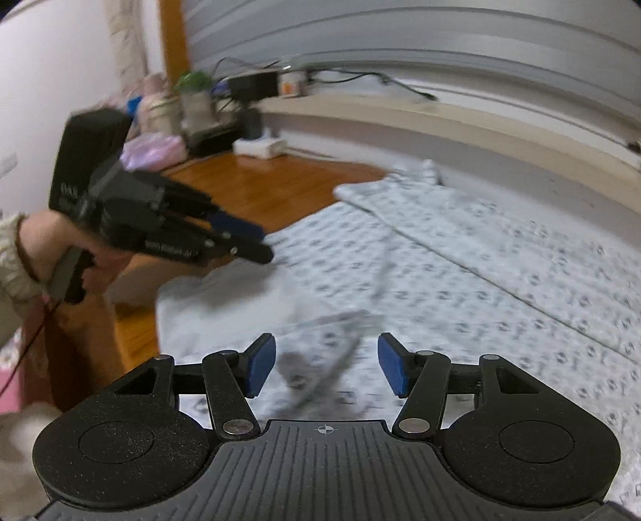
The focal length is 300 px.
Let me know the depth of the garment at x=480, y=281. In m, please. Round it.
0.24 metres.

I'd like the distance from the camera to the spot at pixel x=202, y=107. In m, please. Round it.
0.67 metres.

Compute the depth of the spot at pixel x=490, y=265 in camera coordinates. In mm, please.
249 millimetres.

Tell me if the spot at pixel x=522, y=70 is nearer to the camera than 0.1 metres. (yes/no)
No.

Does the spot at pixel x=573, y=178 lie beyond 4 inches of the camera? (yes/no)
Yes.

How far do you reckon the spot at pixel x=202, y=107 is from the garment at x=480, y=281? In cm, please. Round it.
77 centimetres.

